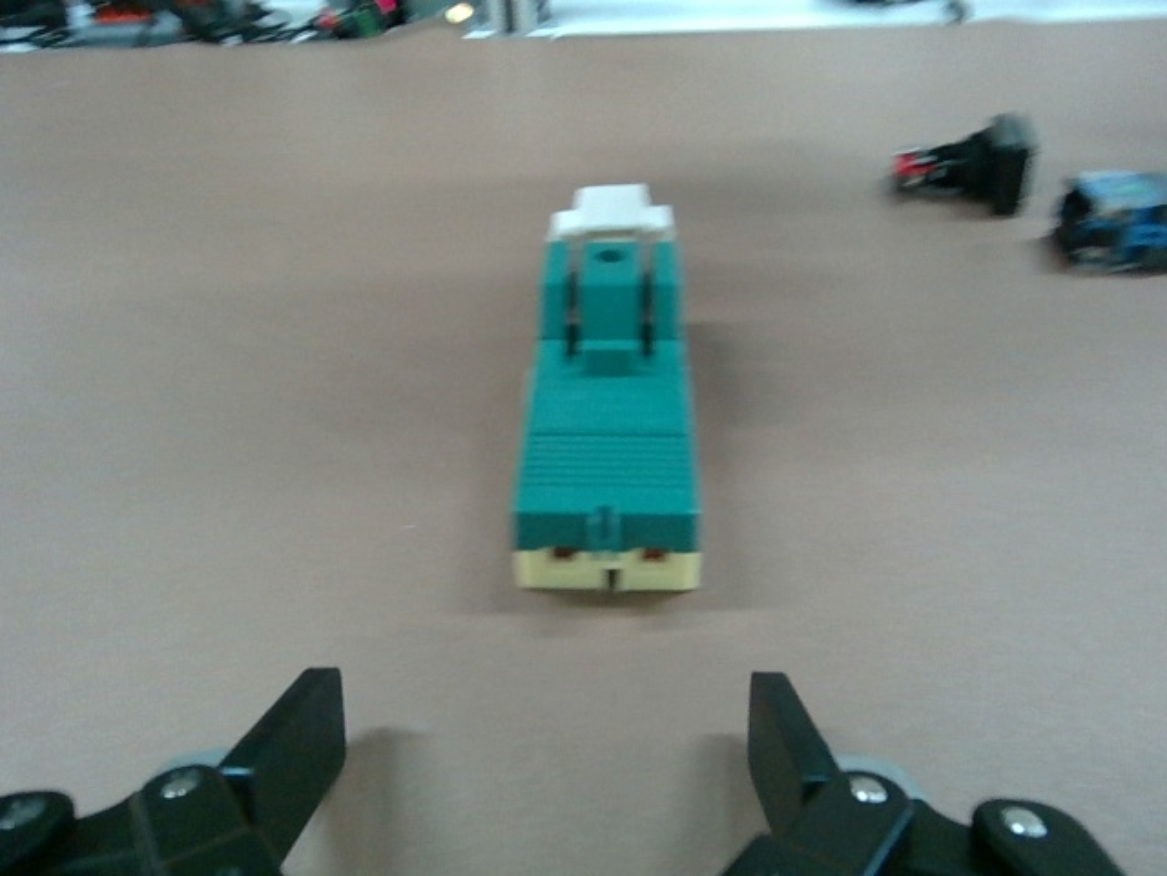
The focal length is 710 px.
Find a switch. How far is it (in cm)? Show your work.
Pixel: (609, 429)
Opposite edges: (529, 388), (690, 388)
Apparent size = 690 − 529 = 161 px
True size ≈ 4.4 cm
Distance from the camera = focal length × true size / apparent size = 710 × 4.4 / 161 = 19.4 cm
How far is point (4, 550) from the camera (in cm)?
19.5
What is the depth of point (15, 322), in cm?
28.8
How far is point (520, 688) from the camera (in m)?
0.160
